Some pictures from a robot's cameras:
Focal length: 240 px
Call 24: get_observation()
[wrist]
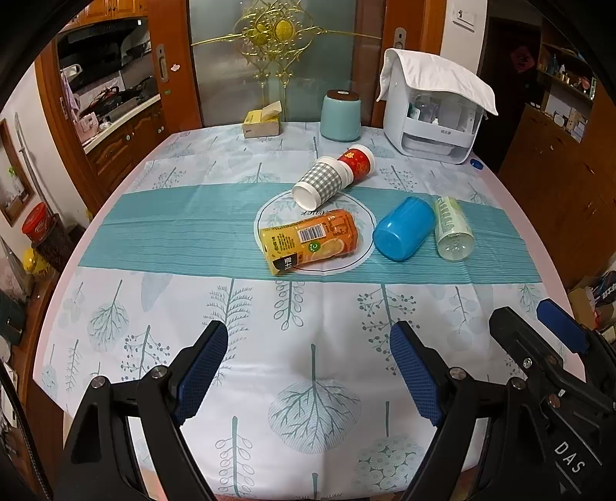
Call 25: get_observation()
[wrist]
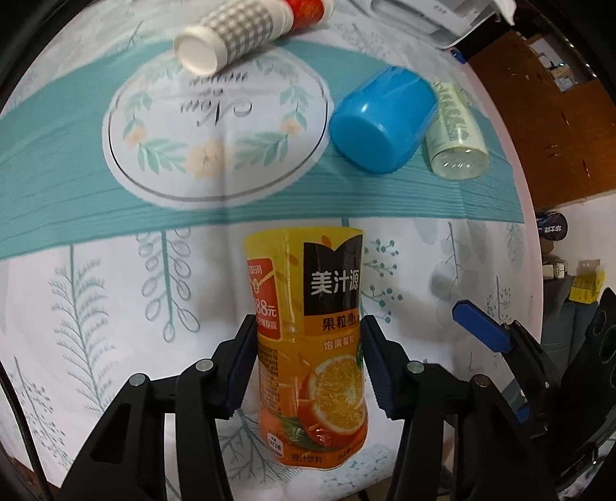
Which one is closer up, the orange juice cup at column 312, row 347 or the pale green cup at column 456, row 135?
orange juice cup
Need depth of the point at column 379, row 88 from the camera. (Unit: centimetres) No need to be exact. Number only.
14
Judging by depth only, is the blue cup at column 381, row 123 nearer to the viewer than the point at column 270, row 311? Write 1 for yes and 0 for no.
0
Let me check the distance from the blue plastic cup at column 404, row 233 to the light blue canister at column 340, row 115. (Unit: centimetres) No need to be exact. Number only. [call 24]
41
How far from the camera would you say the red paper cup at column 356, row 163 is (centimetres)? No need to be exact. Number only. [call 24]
43
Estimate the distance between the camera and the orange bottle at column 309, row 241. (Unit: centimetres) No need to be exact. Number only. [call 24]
30
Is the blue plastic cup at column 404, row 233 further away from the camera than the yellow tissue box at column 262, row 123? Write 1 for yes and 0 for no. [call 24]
0
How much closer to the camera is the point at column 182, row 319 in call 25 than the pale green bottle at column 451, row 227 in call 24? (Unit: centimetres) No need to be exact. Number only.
18
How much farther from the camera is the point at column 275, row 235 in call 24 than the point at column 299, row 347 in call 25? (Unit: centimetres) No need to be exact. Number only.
20
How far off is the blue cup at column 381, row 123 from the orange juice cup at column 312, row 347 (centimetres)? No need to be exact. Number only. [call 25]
14
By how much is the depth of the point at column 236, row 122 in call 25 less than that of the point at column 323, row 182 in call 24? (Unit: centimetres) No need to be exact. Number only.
22
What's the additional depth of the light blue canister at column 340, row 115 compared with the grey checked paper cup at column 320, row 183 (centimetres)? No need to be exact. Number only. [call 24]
16
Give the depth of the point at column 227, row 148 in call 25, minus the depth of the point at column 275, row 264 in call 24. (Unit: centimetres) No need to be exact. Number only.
-14
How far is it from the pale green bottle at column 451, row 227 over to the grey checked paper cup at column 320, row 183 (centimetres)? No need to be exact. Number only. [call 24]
22
